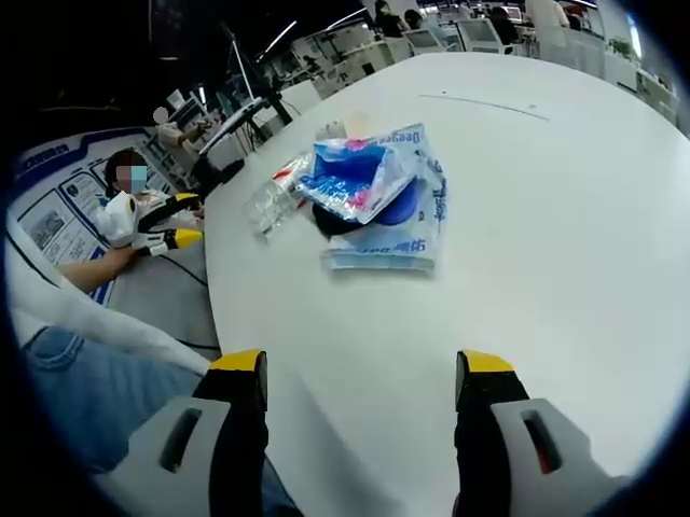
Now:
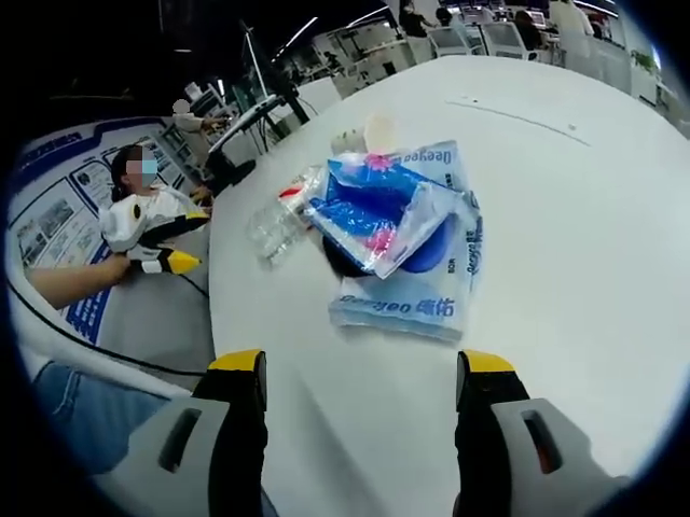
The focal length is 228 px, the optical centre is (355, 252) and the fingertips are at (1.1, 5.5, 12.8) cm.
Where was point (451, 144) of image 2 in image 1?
[419, 127]
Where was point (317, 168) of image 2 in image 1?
[304, 154]
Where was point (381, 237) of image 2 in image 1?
[359, 195]
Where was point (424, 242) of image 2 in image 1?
[396, 196]
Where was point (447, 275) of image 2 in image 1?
[418, 222]
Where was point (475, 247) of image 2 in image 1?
[441, 200]
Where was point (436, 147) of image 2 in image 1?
[406, 129]
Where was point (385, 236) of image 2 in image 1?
[363, 194]
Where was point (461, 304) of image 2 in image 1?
[431, 242]
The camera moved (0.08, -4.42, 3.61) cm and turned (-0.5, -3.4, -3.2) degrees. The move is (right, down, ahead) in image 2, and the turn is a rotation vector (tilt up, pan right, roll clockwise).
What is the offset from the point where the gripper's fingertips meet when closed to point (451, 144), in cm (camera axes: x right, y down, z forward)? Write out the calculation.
In image 1: (419, 127)
Lens distortion: too large to triangulate
Estimated depth ≈ 23.4 cm
Right of the camera ≈ 11.4 cm
Down from the camera ≈ -12.9 cm
From the fingertips = (right, down, depth) - fingertips = (11.4, -12.9, 23.4) - (1.1, 5.5, 12.8) = (10.3, -18.4, 10.6) cm
Between the fingers? no
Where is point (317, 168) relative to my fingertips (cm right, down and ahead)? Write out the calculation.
In image 1: (304, 154)
Lens distortion: too large to triangulate
Estimated depth ≈ 27.2 cm
Right of the camera ≈ -4.8 cm
Down from the camera ≈ -10.6 cm
From the fingertips = (right, down, depth) - fingertips = (-4.8, -10.6, 27.2) - (1.1, 5.5, 12.8) = (-5.9, -16.1, 14.4) cm
Between the fingers? no
